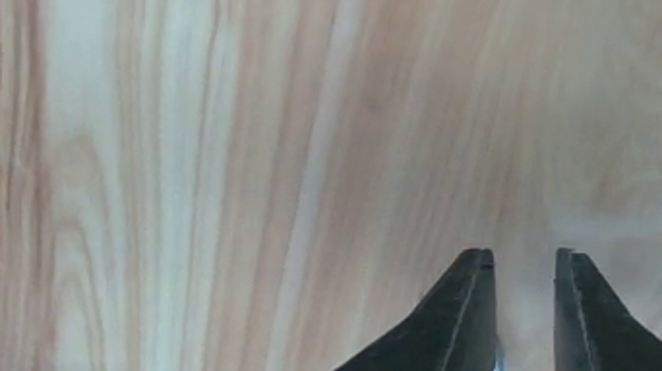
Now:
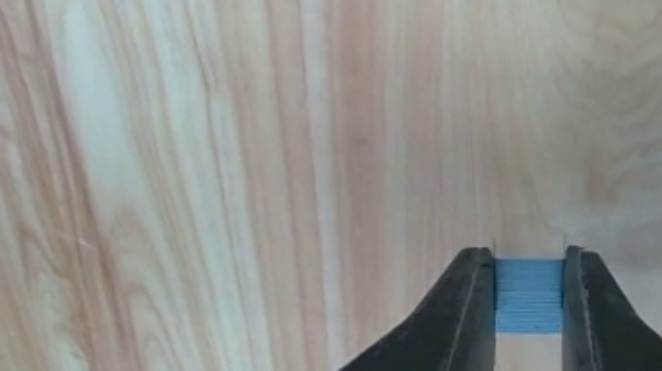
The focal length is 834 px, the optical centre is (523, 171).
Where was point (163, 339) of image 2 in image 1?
[86, 282]
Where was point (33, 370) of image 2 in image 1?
out of view
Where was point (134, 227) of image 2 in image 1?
[86, 155]
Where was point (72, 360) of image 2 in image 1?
out of view
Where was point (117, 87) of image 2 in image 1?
out of view
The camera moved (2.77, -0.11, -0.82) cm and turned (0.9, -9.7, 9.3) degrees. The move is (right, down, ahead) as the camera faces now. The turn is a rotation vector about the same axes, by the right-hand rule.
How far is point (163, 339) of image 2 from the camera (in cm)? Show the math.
Same point in image 1: (86, 282)
Lens distortion: small
Without the rotation = (86, 282) rotated by (-0.9, 9.7, -9.3) degrees = (274, 341)
Disparity in x = 274 - 163 = 111 px
Pixels from centre = 274 - 523 = -249 px
Depth = (focal length * move right - pixels from centre * move ahead) / disparity = (834 * 2.77 - (-249) * (-0.82)) / 111 = (2310.18 - 204.18) / 111 = 2106 / 111 = 19.0 cm
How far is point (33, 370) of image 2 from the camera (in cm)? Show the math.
Same point in image 1: out of view, so can't triangulate
Depth ≈ 20.1 cm
